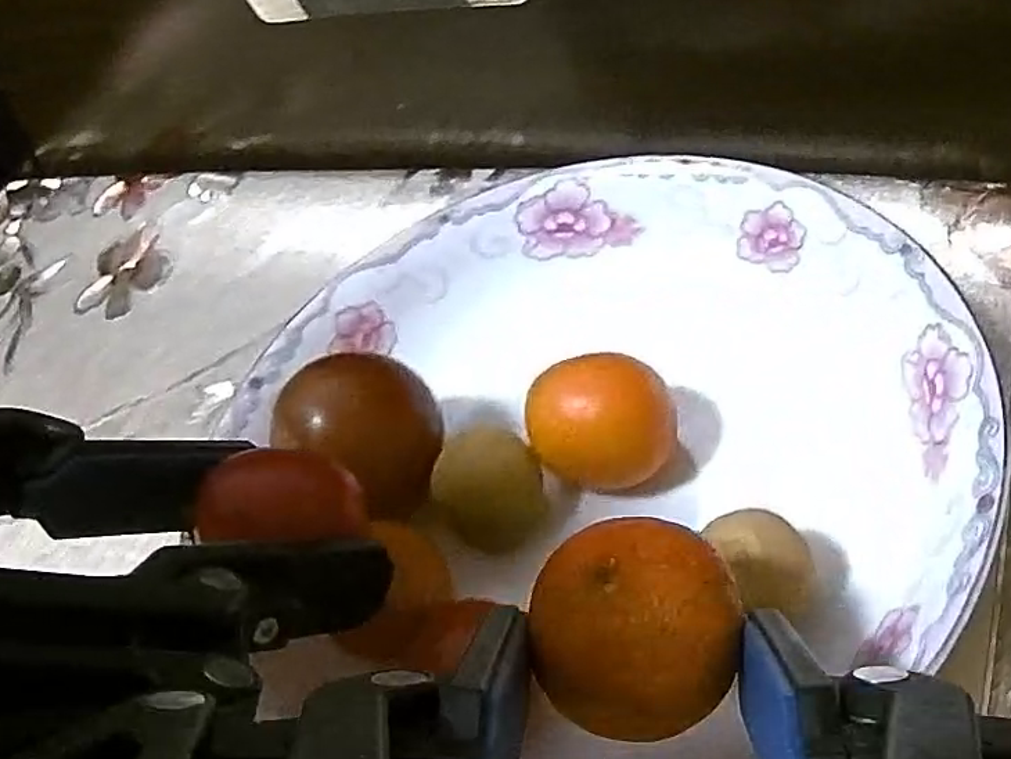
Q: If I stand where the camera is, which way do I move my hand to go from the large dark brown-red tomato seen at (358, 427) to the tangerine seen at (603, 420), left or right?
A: Right
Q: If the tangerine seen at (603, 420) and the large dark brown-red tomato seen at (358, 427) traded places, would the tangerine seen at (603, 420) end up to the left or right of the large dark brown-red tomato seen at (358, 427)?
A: Left
